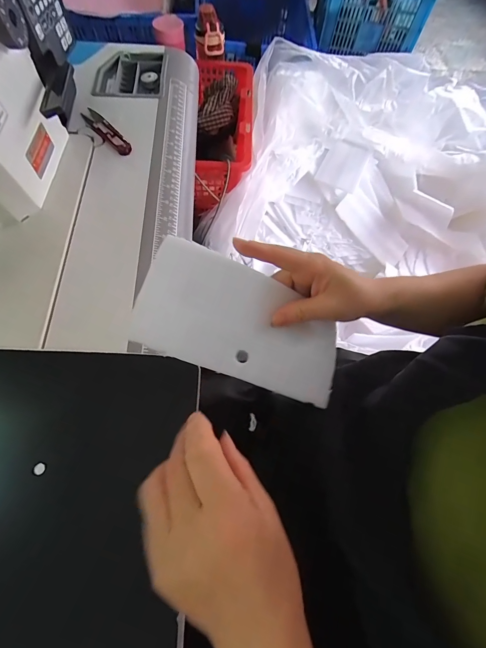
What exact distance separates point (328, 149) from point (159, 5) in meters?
1.409

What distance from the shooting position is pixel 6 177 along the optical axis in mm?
291

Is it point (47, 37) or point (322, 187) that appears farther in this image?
point (322, 187)

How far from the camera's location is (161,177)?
1.201 ft

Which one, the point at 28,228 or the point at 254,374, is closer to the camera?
the point at 254,374

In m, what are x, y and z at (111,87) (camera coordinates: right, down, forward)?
(-0.194, -0.349, 0.449)

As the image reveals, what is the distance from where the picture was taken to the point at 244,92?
668 mm

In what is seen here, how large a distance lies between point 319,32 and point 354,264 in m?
1.293

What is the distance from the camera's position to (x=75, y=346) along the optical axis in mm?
277

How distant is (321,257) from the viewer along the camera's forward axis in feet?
0.903

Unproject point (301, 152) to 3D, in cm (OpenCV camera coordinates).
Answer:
(13.0, -38.4, 68.1)

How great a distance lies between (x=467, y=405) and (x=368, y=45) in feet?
5.393

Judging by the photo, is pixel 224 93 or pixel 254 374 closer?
pixel 254 374

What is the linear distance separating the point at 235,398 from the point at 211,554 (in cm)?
15.8

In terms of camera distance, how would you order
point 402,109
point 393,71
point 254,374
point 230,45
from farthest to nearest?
point 230,45, point 402,109, point 393,71, point 254,374

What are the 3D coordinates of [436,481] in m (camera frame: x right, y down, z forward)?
(0.121, 0.098, 0.190)

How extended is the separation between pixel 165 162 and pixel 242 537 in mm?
393

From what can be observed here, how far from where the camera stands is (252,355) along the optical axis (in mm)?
277

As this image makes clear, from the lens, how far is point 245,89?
0.677 metres

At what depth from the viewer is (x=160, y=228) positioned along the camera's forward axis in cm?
33.8

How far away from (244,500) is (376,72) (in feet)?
2.767

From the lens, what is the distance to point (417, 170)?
0.797 m

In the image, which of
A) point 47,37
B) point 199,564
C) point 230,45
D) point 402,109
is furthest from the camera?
point 230,45
